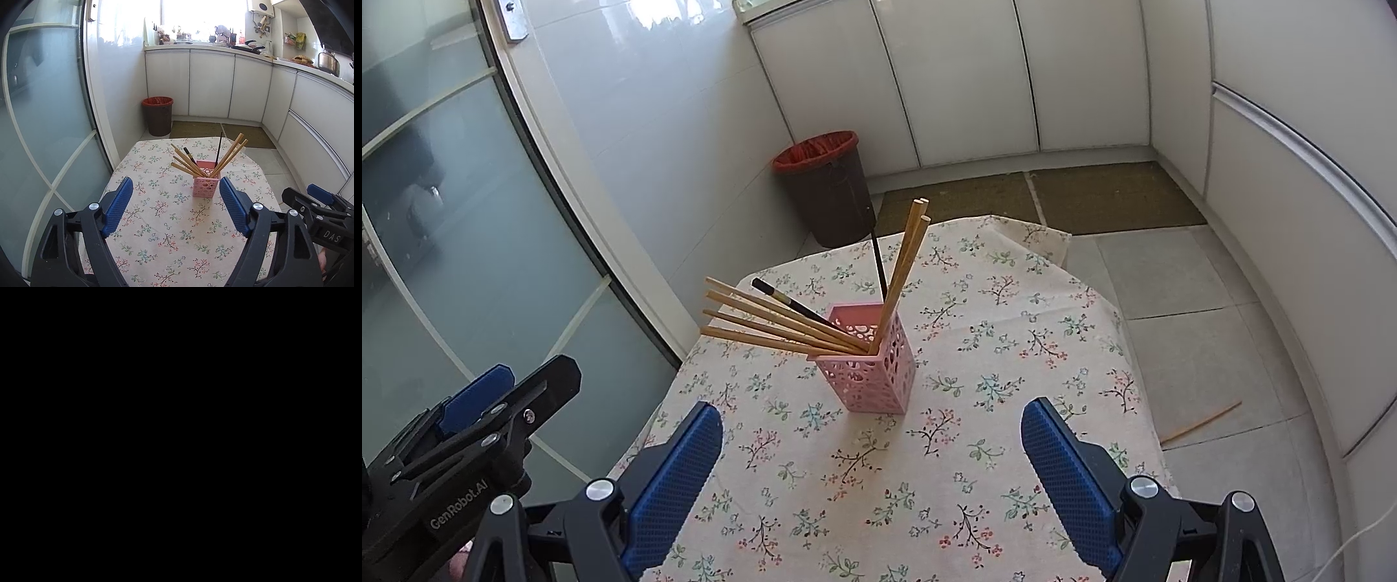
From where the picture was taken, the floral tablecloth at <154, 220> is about 35.0 centimetres away.
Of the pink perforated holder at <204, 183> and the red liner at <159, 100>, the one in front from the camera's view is the pink perforated holder.
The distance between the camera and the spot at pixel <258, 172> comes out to 48.7 centimetres.
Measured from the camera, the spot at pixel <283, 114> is 87.1 centimetres away.
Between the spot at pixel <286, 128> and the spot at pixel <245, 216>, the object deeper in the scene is the spot at pixel <286, 128>.
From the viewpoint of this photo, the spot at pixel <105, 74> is 55.4 centimetres away.
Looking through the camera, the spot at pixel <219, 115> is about 132.2 centimetres away.
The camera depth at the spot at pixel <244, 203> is 7.5 centimetres.
